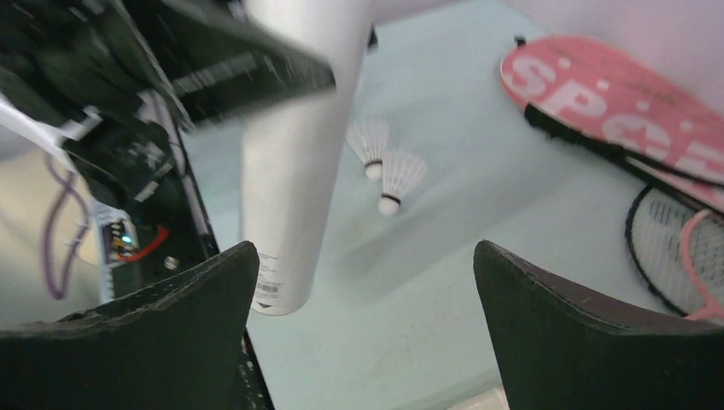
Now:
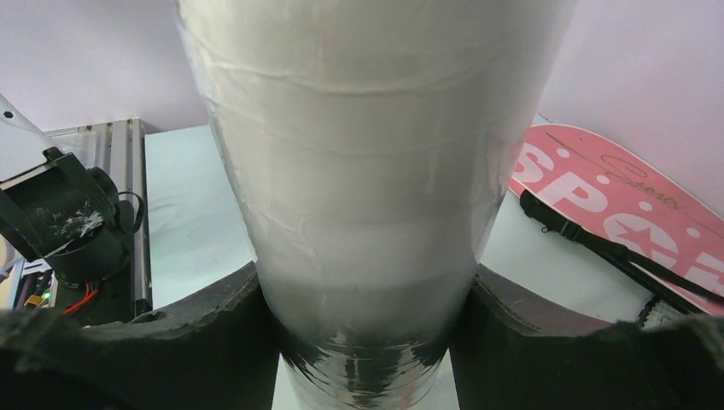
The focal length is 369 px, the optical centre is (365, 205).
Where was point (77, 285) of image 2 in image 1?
[150, 227]
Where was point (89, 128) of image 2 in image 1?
hidden
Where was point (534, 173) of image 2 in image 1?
[536, 86]
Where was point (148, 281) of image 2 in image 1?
[206, 219]
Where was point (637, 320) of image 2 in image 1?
[631, 207]
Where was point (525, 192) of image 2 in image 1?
[529, 105]
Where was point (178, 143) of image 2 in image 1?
hidden
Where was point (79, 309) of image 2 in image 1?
[157, 247]
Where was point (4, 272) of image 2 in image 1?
[85, 224]
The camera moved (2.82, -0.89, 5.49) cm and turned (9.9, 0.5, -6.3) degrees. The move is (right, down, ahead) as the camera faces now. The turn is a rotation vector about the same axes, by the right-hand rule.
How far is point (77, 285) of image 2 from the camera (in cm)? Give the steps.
Match in image 1: (150, 227)
Lens distortion: small
With the camera's turn undone = (150, 227) rotated by (-9.9, -0.5, 6.3) degrees = (137, 268)
Parallax in x = 137 - 77 = 60 px
Pixels from centre = 137 - 365 = -228 px
Depth = (focal length * move right - pixels from centre * move ahead) / parallax = (369 * 2.82 - (-228) * 5.49) / 60 = (1040.58 - (-1251.72)) / 60 = 2292.3 / 60 = 38.2 cm
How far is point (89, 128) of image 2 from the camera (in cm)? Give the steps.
Match in image 1: hidden, so can't triangulate
Estimated depth ≈ 59.2 cm
